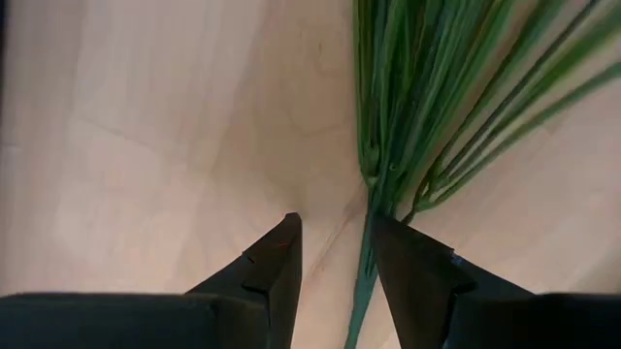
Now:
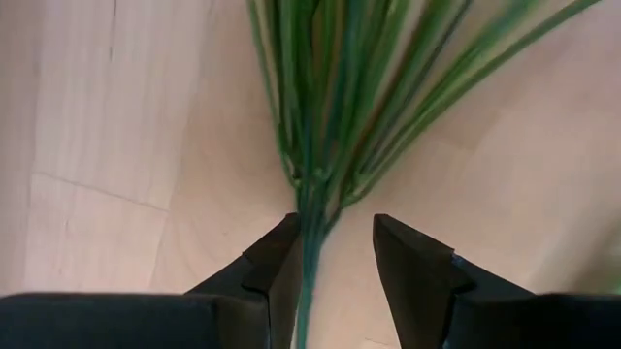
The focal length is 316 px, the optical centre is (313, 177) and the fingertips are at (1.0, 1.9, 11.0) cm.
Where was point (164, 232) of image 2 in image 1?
[204, 196]
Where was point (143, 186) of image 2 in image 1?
[186, 143]
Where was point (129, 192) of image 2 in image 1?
[169, 149]
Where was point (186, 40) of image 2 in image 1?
out of view
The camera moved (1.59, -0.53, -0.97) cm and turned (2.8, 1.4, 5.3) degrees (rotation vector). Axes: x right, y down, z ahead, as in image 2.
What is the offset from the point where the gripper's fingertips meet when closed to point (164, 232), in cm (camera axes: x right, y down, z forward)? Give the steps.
In image 1: (204, 196)
Lens distortion: small
With the camera's turn undone = (204, 196) rotated by (-2.8, -1.4, -5.3) degrees = (198, 222)
Disparity in x = 198 - 164 = 34 px
Pixels from centre = 198 - 313 = -115 px
Depth = (focal length * move right - pixels from centre * move ahead) / disparity = (316 * 1.59 - (-115) * (-0.97)) / 34 = (502.44 - 111.55) / 34 = 390.89 / 34 = 11.5 cm
Right of the camera = (x - centre x) * depth / focal length = (164 - 313) * 11.5 / 316 = -5.4 cm
Down from the camera = (y - centre y) * depth / focal length = (232 - 177) * 11.5 / 316 = 2.0 cm
From the fingertips = (right, down, depth) - fingertips = (-5.4, 2.0, 11.5) - (1.0, 1.9, 11.0) = (-6.4, 0.1, 0.5) cm
Would closing now pinch that exact spot? no
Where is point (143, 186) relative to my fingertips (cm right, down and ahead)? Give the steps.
In image 1: (186, 143)
Lens distortion: small
With the camera's turn undone = (186, 143) rotated by (-2.8, -1.4, -5.3) degrees = (175, 171)
Disparity in x = 175 - 143 = 32 px
Pixels from centre = 175 - 313 = -138 px
Depth = (focal length * move right - pixels from centre * move ahead) / disparity = (316 * 1.59 - (-138) * (-0.97)) / 32 = (502.44 - 133.86) / 32 = 368.58 / 32 = 11.5 cm
Right of the camera = (x - centre x) * depth / focal length = (143 - 313) * 11.5 / 316 = -6.2 cm
Down from the camera = (y - centre y) * depth / focal length = (186 - 177) * 11.5 / 316 = 0.3 cm
From the fingertips = (right, down, depth) - fingertips = (-6.2, 0.3, 11.5) - (1.0, 1.9, 11.0) = (-7.2, -1.6, 0.5) cm
Would closing now pinch that exact spot? no
